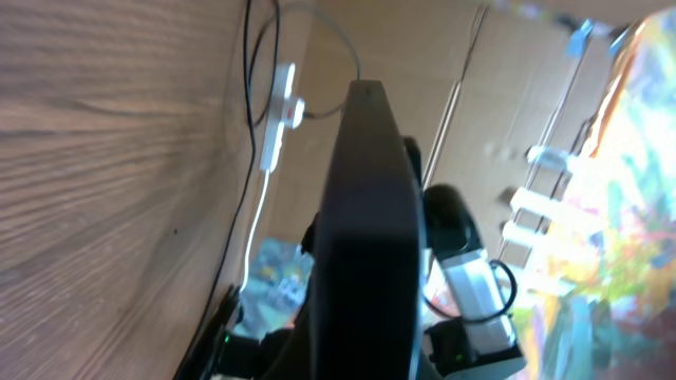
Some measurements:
Check whether the distance from the camera to the surface at (223, 223) exceeds 10 inches.
yes
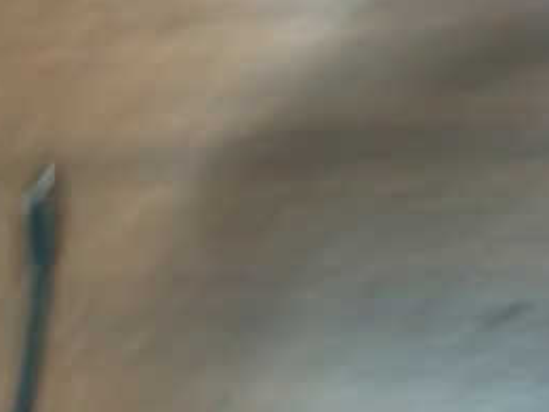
Check whether the distance from the camera to the surface at (238, 295) exceeds 10 inches.
no
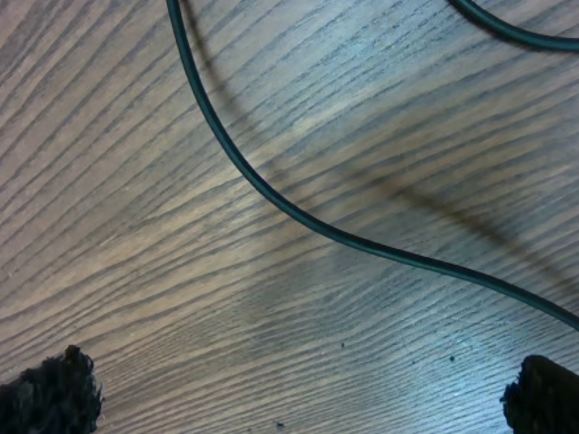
Check whether the distance from the camera to the surface at (208, 190) exceeds 5 inches.
yes
